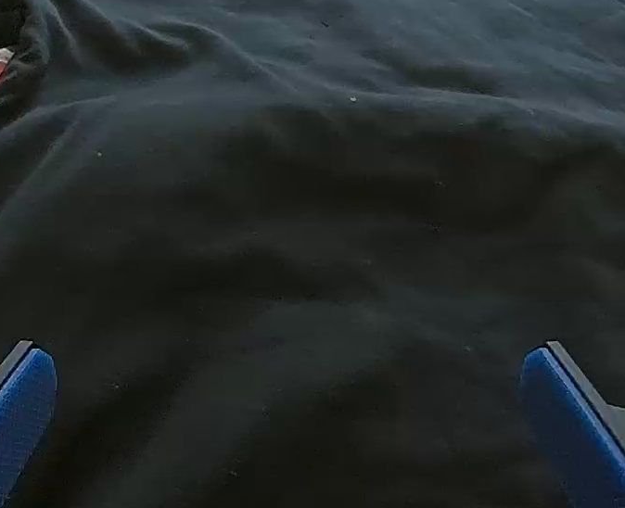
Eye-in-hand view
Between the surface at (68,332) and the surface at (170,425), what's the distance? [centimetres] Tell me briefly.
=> 4.0 cm
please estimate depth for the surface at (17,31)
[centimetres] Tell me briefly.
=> The surface at (17,31) sits about 22.8 cm away.
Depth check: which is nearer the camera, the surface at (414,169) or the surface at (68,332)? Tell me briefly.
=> The surface at (68,332) is closer to the camera.
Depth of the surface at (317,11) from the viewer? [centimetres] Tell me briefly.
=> That's 28.5 cm.
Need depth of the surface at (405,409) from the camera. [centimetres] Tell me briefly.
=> 16.7 cm or so.
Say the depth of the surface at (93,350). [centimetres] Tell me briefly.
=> 15.7 cm, roughly.
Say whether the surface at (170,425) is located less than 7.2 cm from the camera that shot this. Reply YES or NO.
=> NO.
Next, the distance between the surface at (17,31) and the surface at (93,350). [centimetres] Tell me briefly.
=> I'd say 16.7 cm.
